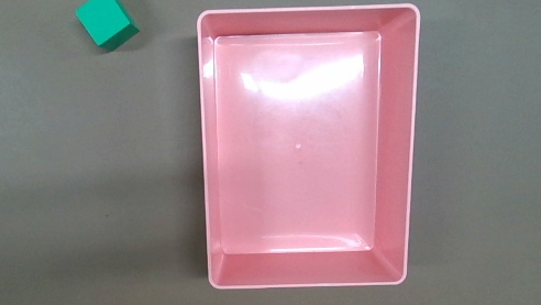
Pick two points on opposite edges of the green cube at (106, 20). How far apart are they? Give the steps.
Real span ≈ 5.0 cm
Opposite edges: (89, 33), (123, 8)
Span in the image = sqrt((123 - 89)^2 + (33 - 8)^2) = 42 px
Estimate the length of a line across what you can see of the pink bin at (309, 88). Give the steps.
Real span ≈ 32.3 cm
Opposite edges: (308, 8), (316, 285)
Span in the image = sqrt((316 - 308)^2 + (285 - 8)^2) = 277 px
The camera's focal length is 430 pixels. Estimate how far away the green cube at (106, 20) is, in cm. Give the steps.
Depth = focal length * real span / span in the image = 430 * 5.0 / 42 = 51.2 cm
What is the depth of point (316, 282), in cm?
52.4
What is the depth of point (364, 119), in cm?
57.2
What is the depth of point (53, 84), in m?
0.569
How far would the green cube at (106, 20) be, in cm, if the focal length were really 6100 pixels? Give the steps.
Depth = focal length * real span / span in the image = 6100 * 5.0 / 42 = 726.2 cm
